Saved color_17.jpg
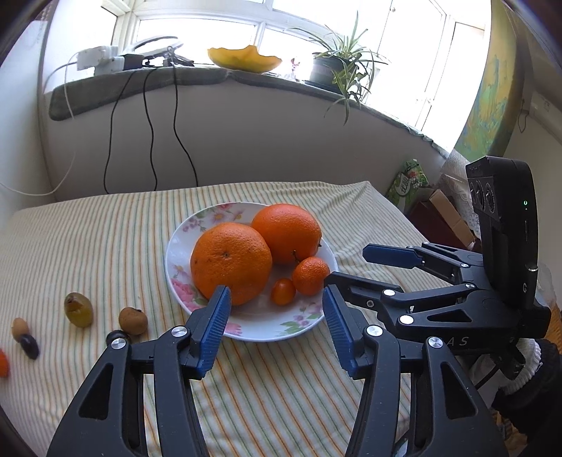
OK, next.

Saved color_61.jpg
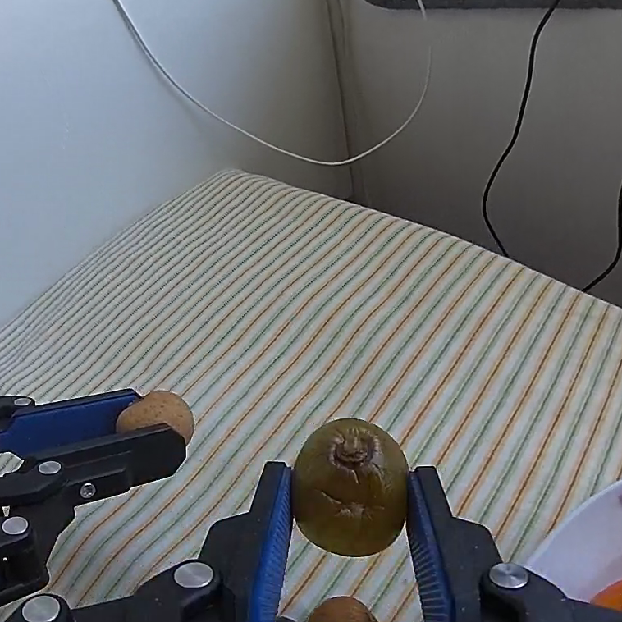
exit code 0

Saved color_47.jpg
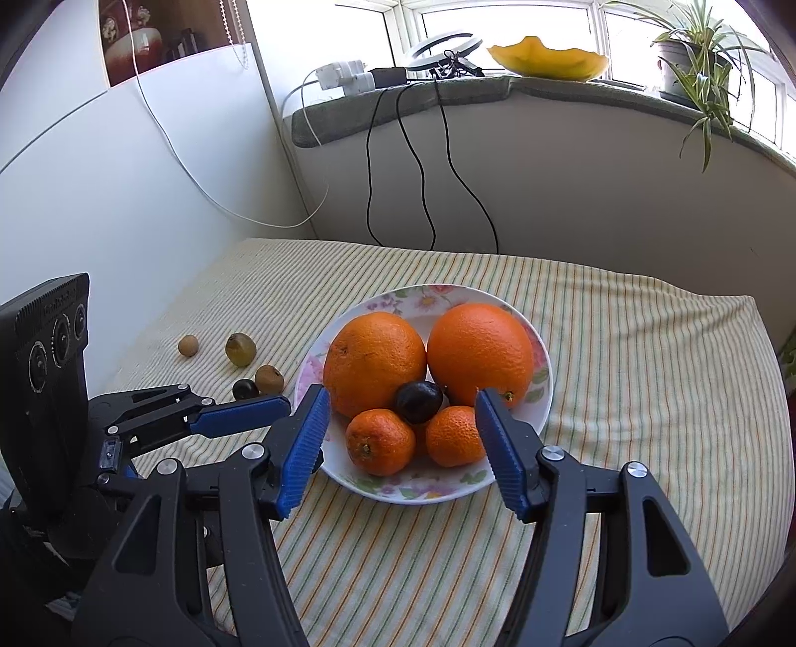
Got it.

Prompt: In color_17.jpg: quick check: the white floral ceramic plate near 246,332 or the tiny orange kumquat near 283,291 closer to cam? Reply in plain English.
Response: The white floral ceramic plate sits closer.

